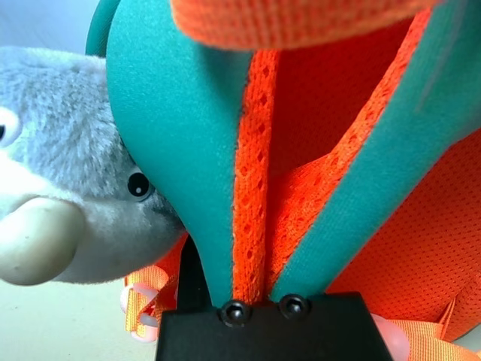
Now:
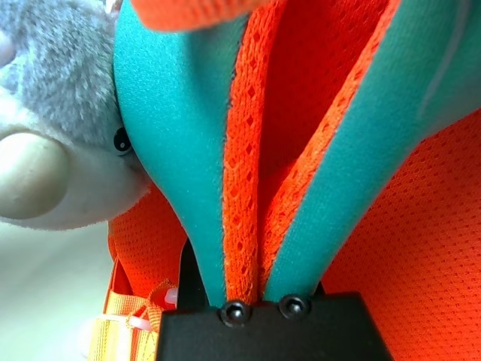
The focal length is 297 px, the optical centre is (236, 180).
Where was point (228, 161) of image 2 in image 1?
moved
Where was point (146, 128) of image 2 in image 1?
moved
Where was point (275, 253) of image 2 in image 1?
moved
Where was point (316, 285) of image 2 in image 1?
on the gripper
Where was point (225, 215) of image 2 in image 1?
moved
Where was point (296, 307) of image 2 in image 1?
on the gripper
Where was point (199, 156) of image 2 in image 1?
moved
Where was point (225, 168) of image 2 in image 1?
moved
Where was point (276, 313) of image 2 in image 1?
on the gripper
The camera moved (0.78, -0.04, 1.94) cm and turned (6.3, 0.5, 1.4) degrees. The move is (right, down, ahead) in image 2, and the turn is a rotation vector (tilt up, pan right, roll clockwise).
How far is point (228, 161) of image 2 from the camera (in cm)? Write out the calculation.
In image 1: it moved, so can't triangulate
Depth by eye ≈ 7.0 cm
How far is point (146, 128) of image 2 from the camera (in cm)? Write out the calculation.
In image 1: it moved, so can't triangulate
Depth by eye ≈ 7.4 cm
